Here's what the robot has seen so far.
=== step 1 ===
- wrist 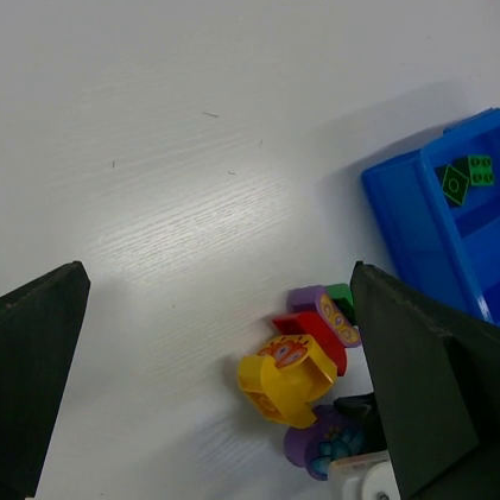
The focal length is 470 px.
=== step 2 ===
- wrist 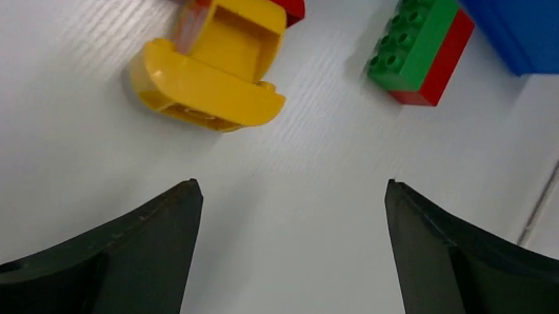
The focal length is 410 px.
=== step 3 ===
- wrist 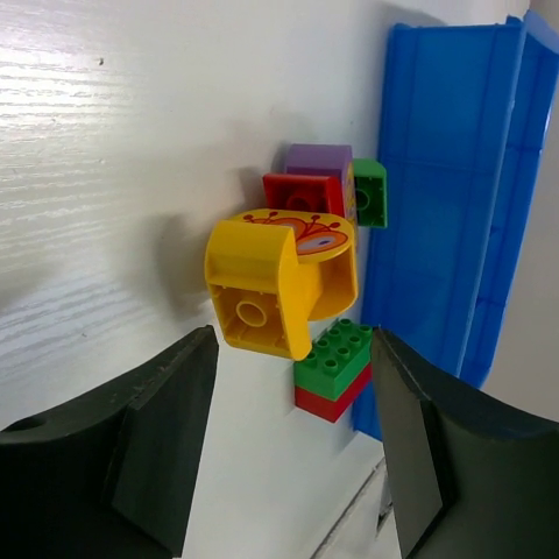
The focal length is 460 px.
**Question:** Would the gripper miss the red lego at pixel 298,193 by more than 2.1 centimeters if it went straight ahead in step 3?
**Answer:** no

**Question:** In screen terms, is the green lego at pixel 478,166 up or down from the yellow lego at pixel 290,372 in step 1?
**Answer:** up

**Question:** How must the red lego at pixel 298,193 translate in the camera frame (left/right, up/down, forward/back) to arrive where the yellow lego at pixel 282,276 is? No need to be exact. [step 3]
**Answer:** left: 0 centimeters / down: 4 centimeters / back: 4 centimeters

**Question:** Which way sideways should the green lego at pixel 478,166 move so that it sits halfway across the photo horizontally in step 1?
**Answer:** left

